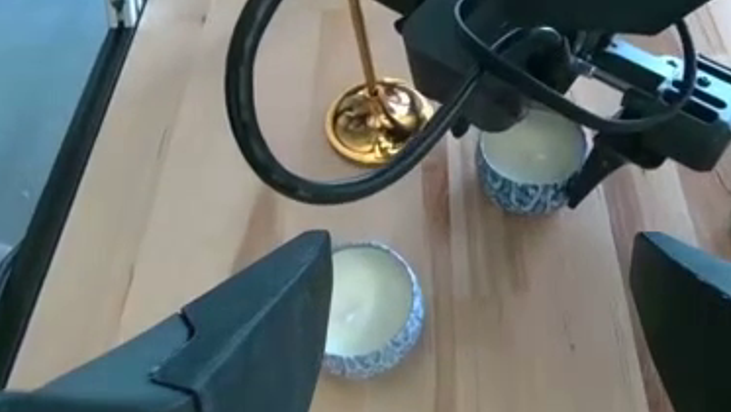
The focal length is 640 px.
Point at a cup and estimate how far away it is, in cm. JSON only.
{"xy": [375, 295], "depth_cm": 30.1}
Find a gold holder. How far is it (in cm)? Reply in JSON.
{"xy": [379, 114], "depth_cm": 38.5}
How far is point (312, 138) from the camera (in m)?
0.40
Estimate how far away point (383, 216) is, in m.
0.36
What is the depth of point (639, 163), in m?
0.26
